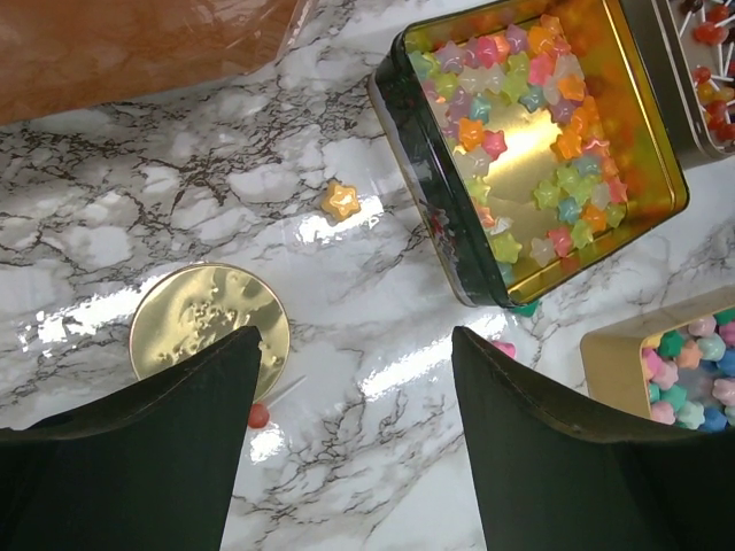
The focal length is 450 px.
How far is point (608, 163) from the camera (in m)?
0.341
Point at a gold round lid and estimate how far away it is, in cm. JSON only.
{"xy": [200, 303], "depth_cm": 24.0}
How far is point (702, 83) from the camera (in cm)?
38.4
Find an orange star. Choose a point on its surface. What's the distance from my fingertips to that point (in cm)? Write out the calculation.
Where the fingertips would meet: pixel (351, 337), depth ≈ 14.9 cm
Orange star: pixel (340, 203), depth ≈ 26.4 cm
Ahead = object depth - fingertip depth = 26.4 - 14.9 = 11.5 cm
Right of the fingertips ≈ -1.1 cm
Down from the fingertips ≈ -6.4 cm
Distance = √(ahead² + right² + down²) = √(11.5² + (-1.1)² + (-6.4)²) = 13.2 cm
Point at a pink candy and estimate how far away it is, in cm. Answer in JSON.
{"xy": [662, 410], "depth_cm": 32.8}
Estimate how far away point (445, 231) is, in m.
0.280
